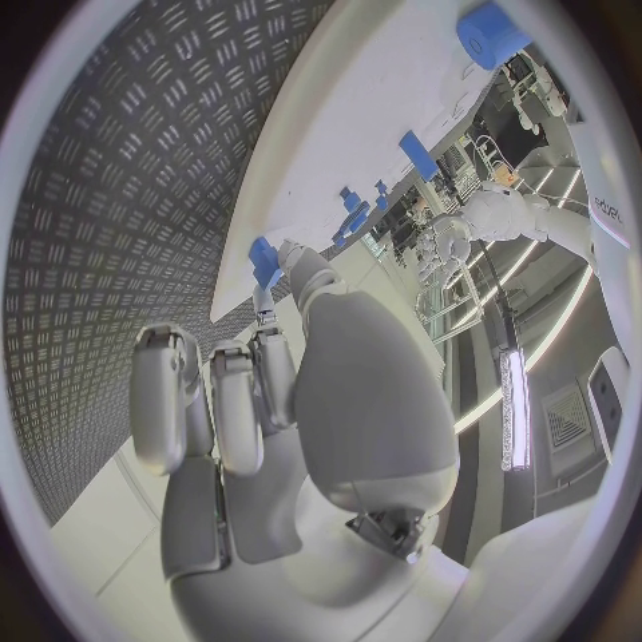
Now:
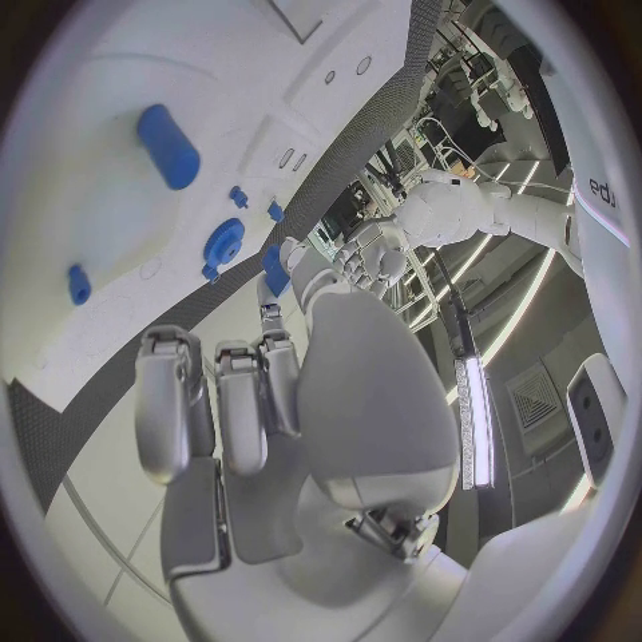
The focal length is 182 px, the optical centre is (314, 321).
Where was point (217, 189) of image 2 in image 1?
[373, 180]
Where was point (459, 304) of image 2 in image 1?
[505, 302]
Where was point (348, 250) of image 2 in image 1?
[431, 241]
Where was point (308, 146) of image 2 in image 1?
hidden
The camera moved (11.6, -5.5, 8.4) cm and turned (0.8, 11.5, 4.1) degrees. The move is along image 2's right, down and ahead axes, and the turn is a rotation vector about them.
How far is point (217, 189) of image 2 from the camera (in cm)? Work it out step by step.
Same point in image 1: (373, 180)
Lens distortion: too large to triangulate
Depth ≈ 13.9 cm
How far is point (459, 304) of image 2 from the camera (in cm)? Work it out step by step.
Same point in image 1: (505, 302)
Lens distortion: too large to triangulate
Depth ≈ 59.3 cm
